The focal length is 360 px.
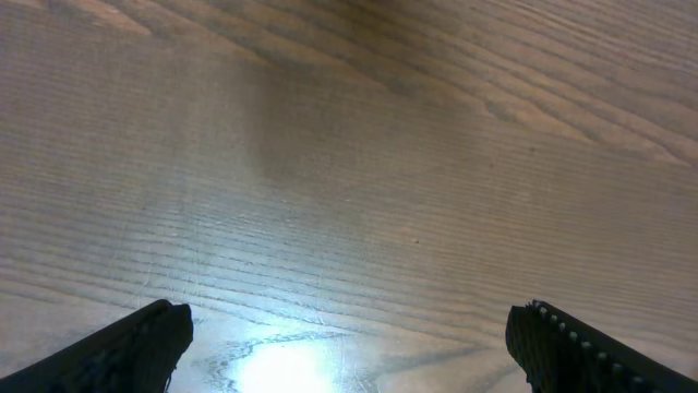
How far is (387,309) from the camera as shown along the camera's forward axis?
0.270m

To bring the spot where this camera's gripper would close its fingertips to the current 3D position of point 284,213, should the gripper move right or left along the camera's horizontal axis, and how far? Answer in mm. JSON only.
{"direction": "left", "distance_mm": 47}

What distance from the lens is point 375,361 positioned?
0.270 m

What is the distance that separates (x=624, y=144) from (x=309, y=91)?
0.270 meters

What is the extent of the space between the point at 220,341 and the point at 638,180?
36.5 centimetres

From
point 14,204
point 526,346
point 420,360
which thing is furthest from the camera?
point 420,360

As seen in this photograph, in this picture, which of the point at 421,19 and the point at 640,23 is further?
the point at 640,23

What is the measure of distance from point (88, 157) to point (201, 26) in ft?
0.367

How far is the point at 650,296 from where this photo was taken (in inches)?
12.41

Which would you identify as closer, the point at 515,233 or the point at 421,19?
the point at 421,19

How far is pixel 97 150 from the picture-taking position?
0.742ft

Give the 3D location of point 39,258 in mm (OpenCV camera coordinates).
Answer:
(-199, 39, 224)

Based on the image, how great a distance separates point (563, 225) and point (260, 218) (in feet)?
0.804

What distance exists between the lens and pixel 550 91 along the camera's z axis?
11.18 inches

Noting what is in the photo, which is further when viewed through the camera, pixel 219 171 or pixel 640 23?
pixel 640 23

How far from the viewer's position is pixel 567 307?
300mm

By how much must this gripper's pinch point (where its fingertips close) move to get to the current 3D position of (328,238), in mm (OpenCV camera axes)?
(-16, -4, 163)

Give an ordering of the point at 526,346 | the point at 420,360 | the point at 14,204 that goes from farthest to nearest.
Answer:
the point at 420,360, the point at 14,204, the point at 526,346

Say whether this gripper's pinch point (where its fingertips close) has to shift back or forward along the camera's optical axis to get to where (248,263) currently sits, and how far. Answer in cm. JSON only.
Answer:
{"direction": "forward", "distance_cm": 15.3}

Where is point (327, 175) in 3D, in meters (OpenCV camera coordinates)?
(-0.017, -0.016, 0.255)

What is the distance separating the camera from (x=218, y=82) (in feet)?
0.779

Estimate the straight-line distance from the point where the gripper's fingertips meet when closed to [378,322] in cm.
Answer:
18.5

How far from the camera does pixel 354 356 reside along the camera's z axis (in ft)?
0.876

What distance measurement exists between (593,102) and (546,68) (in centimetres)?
5.2

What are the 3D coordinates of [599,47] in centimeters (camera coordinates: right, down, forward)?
(20.5, -12.4, 29.0)

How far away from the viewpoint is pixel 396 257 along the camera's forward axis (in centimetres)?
26.8

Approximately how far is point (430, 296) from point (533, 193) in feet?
0.389
